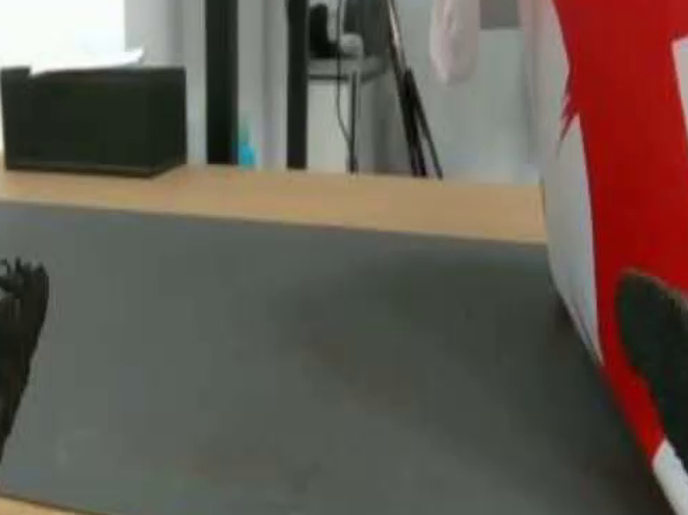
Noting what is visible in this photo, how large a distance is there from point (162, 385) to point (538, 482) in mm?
185

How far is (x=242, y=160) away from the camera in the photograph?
3.862 feet

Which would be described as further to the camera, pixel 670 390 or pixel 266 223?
pixel 266 223

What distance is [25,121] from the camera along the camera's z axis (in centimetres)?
81.1

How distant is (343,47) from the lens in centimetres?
242.2

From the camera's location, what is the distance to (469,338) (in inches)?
16.52

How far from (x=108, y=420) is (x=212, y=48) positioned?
0.780m

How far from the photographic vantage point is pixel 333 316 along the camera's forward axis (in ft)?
1.441

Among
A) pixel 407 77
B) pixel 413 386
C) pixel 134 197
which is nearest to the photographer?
pixel 413 386

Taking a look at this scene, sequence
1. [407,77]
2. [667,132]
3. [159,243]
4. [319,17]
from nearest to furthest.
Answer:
[667,132], [159,243], [319,17], [407,77]

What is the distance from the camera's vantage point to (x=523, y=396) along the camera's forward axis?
36.1 centimetres

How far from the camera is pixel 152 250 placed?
544 millimetres

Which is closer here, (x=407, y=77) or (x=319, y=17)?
(x=319, y=17)

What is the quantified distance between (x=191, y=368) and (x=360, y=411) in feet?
0.313

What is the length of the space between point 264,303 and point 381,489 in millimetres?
187

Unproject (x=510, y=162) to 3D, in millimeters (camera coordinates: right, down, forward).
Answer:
(718, -312, 3083)

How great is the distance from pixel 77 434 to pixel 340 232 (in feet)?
1.110

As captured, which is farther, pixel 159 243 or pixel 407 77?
pixel 407 77

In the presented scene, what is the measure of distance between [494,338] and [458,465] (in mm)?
127

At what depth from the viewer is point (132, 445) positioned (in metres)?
0.300

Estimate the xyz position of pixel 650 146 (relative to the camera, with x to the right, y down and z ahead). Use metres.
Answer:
(0.101, -0.028, 0.239)

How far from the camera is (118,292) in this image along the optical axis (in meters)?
0.457

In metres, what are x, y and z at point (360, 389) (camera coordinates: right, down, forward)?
(0.008, 0.052, 0.359)
